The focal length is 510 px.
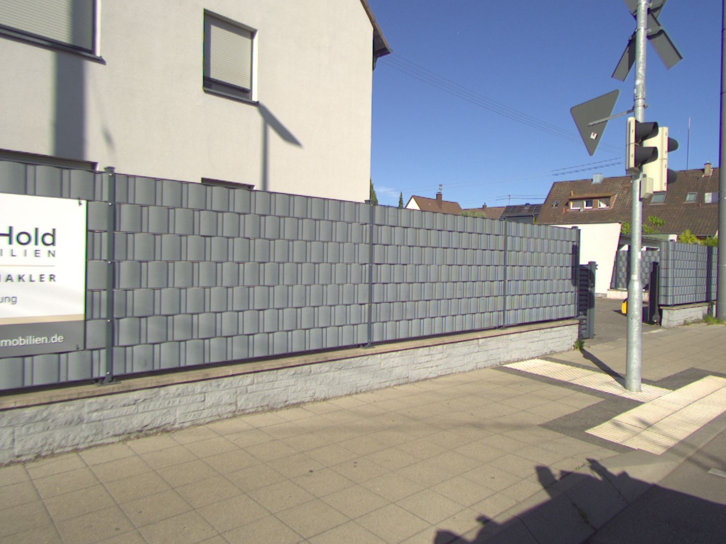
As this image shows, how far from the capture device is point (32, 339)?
3316 millimetres

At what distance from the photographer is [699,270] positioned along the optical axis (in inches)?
496

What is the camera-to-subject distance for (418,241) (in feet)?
19.0

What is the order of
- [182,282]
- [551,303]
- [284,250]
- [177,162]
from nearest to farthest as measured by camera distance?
[182,282]
[284,250]
[551,303]
[177,162]

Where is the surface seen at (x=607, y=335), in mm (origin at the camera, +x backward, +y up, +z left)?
(-9600, -1145, -4604)

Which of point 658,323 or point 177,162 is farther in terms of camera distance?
point 658,323

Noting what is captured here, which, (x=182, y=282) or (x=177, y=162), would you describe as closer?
(x=182, y=282)

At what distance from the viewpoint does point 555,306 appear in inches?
310

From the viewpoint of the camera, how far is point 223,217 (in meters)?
4.22

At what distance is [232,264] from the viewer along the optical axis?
4.27 metres

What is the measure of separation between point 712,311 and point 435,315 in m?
10.6

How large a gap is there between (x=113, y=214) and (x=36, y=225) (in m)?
0.47

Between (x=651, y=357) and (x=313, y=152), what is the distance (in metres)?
7.37

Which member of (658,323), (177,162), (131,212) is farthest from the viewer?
(658,323)

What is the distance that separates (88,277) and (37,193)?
2.00 ft

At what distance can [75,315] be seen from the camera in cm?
352

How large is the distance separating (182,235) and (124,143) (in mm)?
5133

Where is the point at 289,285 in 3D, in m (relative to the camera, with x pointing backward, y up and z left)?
(-4.65, -0.12, 0.67)

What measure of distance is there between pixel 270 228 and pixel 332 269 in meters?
0.80

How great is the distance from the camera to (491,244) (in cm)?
676

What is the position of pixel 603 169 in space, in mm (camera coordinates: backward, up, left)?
(-55032, 10667, -26107)

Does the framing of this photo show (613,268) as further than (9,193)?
Yes

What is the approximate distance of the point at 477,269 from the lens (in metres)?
6.58
